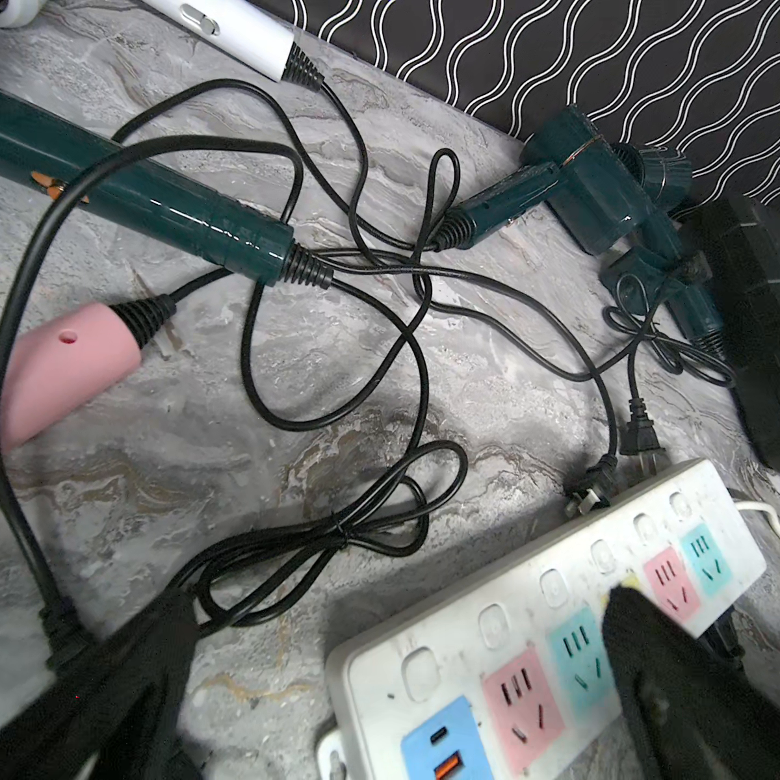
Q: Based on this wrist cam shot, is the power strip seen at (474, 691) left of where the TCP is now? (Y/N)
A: N
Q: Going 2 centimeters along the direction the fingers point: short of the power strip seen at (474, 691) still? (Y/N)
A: Y
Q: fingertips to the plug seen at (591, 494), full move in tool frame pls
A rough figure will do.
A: Right: 12 centimeters, down: 10 centimeters, forward: 14 centimeters
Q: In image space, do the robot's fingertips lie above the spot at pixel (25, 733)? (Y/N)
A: Y
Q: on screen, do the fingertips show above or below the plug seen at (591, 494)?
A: Below
